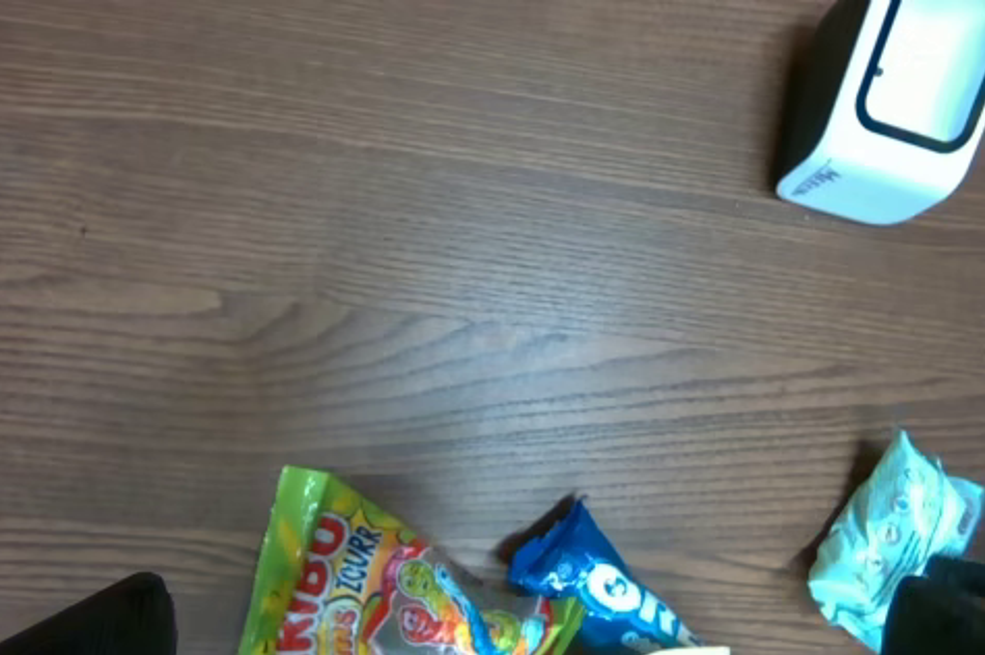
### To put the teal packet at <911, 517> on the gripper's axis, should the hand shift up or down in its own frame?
down

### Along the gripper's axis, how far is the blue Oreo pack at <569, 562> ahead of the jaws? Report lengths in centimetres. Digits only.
20.0

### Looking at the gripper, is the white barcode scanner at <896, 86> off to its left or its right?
right

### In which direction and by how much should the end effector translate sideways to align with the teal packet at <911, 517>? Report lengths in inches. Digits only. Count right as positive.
8.9

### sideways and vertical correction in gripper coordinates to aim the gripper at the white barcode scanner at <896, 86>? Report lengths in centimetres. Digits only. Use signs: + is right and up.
[19.9, 5.5]

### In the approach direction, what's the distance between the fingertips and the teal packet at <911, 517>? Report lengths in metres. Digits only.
0.241

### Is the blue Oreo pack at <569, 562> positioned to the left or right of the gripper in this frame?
right

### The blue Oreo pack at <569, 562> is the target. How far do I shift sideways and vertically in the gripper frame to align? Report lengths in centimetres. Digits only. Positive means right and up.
[2.6, -16.8]

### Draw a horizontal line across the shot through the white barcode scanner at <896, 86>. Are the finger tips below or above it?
below

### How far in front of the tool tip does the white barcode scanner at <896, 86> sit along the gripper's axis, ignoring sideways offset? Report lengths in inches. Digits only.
12.3

